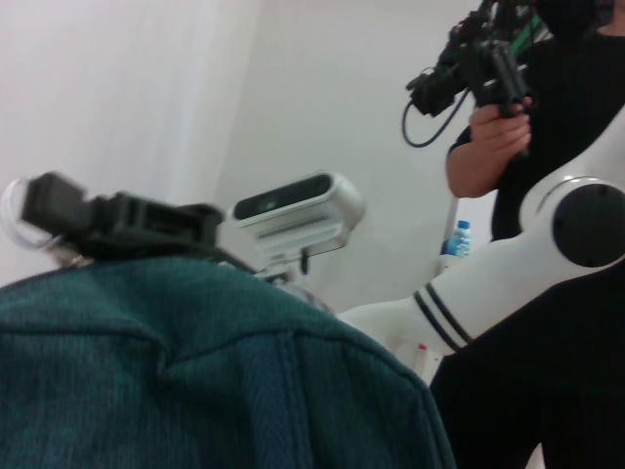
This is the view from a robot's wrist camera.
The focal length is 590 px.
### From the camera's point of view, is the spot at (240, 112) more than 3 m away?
Nope.

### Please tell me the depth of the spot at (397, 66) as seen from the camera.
1.60 m.

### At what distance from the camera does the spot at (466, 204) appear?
1.75 m.

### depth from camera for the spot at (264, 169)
1.57 m.

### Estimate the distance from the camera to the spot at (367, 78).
1.59 m.

